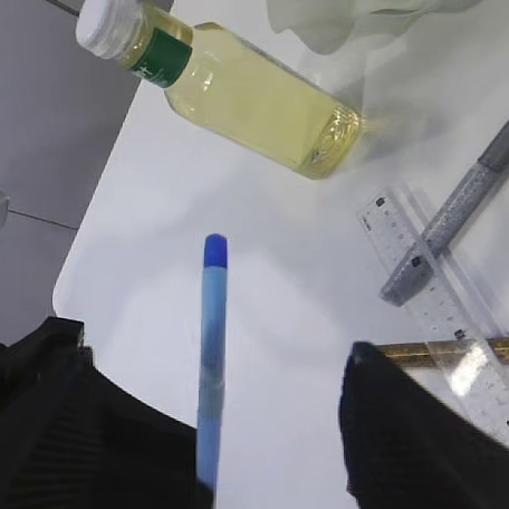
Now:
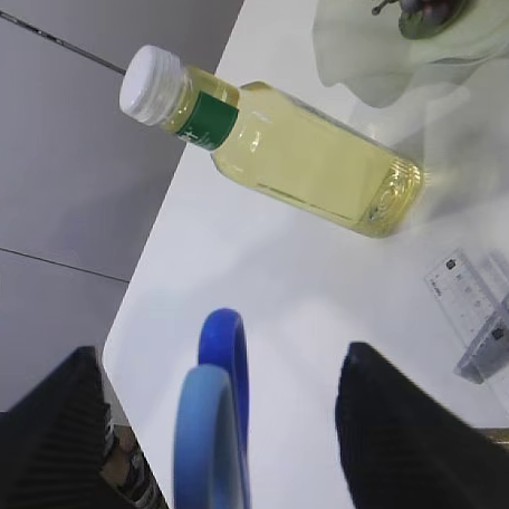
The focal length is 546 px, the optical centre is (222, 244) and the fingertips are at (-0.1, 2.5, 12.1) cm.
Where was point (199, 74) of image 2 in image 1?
[154, 11]
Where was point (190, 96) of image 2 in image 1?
[145, 32]
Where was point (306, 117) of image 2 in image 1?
[255, 59]
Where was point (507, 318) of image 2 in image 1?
[424, 248]
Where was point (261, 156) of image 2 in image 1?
[213, 96]
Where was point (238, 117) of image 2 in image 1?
[191, 56]
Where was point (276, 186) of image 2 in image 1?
[226, 127]
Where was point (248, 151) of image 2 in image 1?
[200, 90]
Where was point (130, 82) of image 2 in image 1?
[86, 14]
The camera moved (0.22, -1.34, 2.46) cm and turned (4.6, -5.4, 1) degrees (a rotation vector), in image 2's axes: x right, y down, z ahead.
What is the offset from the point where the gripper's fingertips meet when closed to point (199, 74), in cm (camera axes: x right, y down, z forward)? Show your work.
In image 1: (154, 11)
Lens distortion: small, but the shift is too small to rely on once the turn is undone
Estimated depth: about 31.1 cm
Right of the camera = (x - centre x) * depth / focal length = (199 - 222) * 31.1 / 546 = -1.3 cm
Down from the camera = (y - centre y) * depth / focal length = (74 - 244) * 31.1 / 546 = -9.7 cm
From the fingertips = (right, down, depth) - fingertips = (-1.3, -9.7, 31.1) - (-0.1, 2.5, 12.1) = (-1.2, -12.2, 19.0) cm
Between the fingers? no
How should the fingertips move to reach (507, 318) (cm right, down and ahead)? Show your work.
In image 1: (424, 248)
Lens distortion: small
Without the rotation = (424, 248) rotated by (-4.6, 5.4, -1) degrees = (486, 289)
Disparity in y = 289 - 318 = -29 px
Pixels from centre = 289 - 244 = 45 px
Depth = (focal length * move down - pixels from centre * move ahead) / disparity = (546 * (-1.34) - 45 * 2.46) / (-29) = (-731.64 - 110.7) / (-29) = -842.34 / (-29) = 29.0 cm
Right of the camera: about 14.9 cm
Down from the camera: about 3.9 cm
From the fingertips = (right, down, depth) - fingertips = (14.9, 3.9, 29.0) - (-0.1, 2.5, 12.1) = (15.0, 1.4, 16.9) cm
Between the fingers? no
